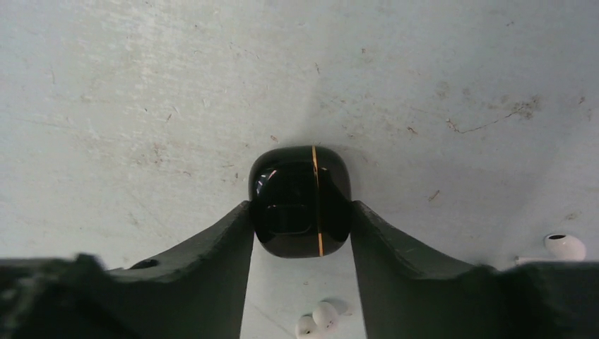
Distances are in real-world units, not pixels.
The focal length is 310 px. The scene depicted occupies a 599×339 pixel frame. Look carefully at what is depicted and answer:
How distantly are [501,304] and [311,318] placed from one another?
15.9cm

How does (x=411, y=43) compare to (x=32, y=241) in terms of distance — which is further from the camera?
(x=32, y=241)

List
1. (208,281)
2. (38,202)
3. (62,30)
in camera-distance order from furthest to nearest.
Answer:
(38,202)
(62,30)
(208,281)

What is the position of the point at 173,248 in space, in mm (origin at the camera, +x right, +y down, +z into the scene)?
(-38, 24, 90)

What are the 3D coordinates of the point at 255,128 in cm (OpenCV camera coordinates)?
(-2.1, -1.9, 13.6)

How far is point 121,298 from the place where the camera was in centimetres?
4.5

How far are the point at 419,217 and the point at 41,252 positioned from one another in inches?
7.88

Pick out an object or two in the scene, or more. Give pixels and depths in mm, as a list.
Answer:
- white earbud [316, 319]: 168 mm
- glossy black charging case [299, 191]: 127 mm

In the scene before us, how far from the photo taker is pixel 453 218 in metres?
0.158

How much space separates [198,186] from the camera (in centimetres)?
14.7

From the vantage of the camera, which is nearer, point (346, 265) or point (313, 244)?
point (313, 244)

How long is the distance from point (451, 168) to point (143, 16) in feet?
0.488

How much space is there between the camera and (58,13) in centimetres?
11.6

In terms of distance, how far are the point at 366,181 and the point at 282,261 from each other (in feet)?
0.211

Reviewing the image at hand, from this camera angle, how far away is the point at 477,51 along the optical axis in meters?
0.125

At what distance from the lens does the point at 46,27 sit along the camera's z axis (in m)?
0.117

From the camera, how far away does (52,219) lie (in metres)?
0.152

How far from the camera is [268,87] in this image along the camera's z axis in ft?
0.422
